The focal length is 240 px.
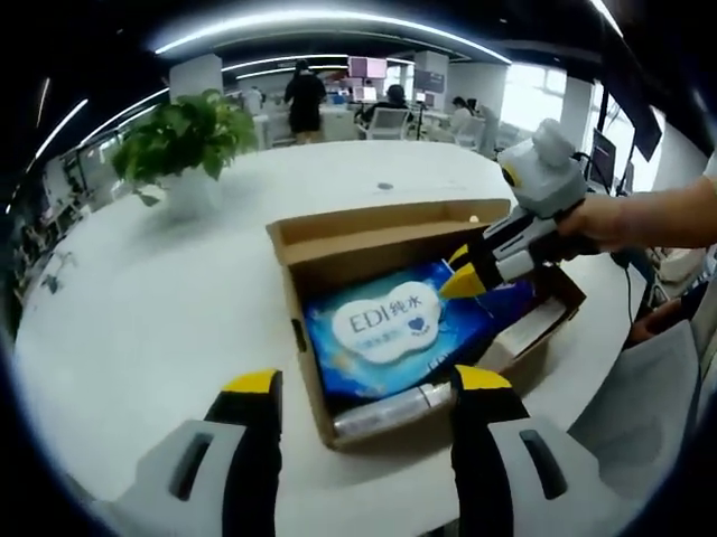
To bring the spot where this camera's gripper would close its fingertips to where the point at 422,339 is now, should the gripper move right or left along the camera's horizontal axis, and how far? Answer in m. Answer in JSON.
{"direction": "right", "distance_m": 0.055}

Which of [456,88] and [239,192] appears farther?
[456,88]

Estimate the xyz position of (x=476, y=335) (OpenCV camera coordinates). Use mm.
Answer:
(108, 68, 210)

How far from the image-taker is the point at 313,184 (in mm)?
569

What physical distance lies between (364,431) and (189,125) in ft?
1.78

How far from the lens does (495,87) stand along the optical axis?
3.72m

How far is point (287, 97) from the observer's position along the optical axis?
2.12 metres

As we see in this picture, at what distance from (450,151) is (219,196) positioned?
0.98 meters

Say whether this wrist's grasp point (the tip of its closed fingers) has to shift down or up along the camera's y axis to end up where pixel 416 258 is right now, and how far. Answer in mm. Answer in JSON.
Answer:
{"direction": "up", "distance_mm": 59}

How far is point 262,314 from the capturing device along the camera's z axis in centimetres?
26.5

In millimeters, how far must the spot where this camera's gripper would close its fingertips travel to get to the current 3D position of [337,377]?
74

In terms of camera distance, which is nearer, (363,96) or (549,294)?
(549,294)

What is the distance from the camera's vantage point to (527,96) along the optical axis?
10.552ft

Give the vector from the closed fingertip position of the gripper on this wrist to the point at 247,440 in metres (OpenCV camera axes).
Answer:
(-0.033, 0.001, -0.075)

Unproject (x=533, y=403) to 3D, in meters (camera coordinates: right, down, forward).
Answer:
(0.183, 0.150, 0.179)

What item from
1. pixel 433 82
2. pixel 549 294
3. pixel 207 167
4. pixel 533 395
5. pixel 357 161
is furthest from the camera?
pixel 433 82

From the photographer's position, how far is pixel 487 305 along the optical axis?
229 mm

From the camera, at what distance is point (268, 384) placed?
0.08 metres

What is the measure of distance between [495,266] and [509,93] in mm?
6051

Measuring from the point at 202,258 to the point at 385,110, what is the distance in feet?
8.21

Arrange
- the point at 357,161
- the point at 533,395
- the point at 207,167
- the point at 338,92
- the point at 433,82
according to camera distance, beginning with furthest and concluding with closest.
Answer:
the point at 338,92
the point at 433,82
the point at 357,161
the point at 207,167
the point at 533,395

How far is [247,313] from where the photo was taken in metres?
0.26

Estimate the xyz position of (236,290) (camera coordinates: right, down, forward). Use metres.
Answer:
(-0.180, 0.033, 0.292)

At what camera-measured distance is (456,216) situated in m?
0.40

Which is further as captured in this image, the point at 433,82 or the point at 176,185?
the point at 433,82

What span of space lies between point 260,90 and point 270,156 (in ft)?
18.09

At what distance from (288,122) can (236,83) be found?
3.64m
